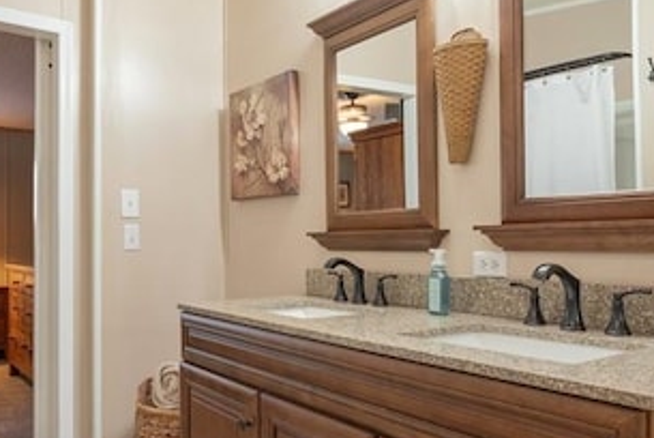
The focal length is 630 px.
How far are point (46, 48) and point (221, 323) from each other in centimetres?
160

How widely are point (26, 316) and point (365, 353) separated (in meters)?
4.25

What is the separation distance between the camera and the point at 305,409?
1.53 meters

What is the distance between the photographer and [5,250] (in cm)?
641

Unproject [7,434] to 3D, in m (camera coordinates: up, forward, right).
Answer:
(-1.21, 3.42, -1.79)

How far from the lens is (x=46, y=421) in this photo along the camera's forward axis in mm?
2658

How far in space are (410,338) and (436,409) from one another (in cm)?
25

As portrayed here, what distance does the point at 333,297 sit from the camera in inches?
92.7

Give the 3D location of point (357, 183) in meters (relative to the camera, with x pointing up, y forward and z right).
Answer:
(0.12, 2.28, 0.11)

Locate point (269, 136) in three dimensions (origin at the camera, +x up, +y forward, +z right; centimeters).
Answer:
(35, 266, -25)

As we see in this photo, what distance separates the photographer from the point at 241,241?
2.90 metres

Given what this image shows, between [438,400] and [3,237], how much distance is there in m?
6.35

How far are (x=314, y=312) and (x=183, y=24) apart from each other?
62.7 inches

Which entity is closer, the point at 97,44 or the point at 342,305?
the point at 342,305

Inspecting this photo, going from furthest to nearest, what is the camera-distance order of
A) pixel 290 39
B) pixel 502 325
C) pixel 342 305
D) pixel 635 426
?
pixel 290 39
pixel 342 305
pixel 502 325
pixel 635 426

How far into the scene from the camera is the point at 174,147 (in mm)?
2860

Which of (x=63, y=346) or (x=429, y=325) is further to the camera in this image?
(x=63, y=346)

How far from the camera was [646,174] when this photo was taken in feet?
4.88

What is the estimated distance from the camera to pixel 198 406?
6.46 feet

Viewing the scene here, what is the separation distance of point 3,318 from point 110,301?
387 cm

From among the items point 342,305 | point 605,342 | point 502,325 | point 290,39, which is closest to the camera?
point 605,342

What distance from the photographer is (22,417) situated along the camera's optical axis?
3.80 meters

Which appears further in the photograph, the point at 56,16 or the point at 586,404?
the point at 56,16
